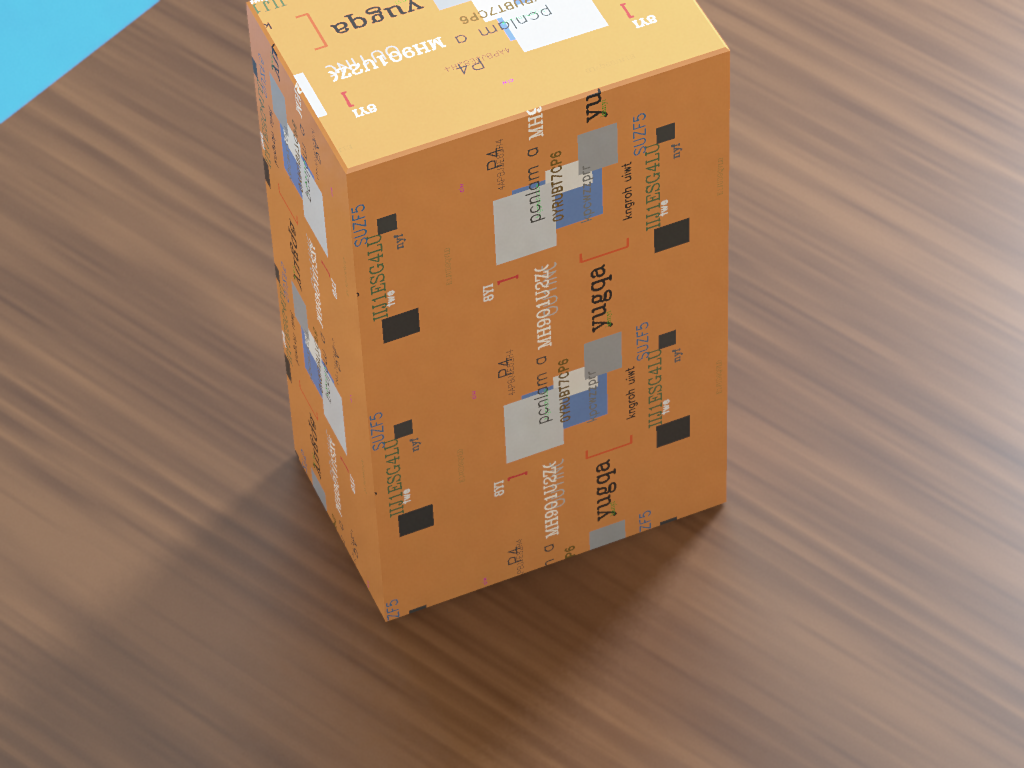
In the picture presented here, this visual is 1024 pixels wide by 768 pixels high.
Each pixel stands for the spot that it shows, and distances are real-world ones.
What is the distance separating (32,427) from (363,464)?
0.124 m

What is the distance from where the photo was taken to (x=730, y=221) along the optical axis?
110.5 cm

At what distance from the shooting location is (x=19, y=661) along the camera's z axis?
100.9cm

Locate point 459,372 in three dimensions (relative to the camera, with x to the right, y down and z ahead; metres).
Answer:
(-0.012, -0.003, 0.959)

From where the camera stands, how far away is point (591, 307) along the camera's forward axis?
96.2 centimetres

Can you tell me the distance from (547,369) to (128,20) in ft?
4.783

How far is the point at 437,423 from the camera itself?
0.968m

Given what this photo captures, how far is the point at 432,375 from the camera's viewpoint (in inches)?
37.62

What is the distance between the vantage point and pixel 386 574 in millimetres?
1000

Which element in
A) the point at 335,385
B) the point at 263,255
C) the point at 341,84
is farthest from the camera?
the point at 263,255

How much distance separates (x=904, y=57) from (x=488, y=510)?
0.742 ft

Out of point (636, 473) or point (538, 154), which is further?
point (636, 473)

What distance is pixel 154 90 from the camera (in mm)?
1149

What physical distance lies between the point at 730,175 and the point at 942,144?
0.060 m

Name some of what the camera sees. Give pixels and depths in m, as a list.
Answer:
- box (498, 274): 0.941 m

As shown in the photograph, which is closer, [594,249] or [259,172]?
[594,249]

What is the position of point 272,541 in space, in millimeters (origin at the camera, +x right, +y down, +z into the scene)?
(-61, 40, 1033)

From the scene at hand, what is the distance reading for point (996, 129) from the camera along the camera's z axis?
1.126 metres
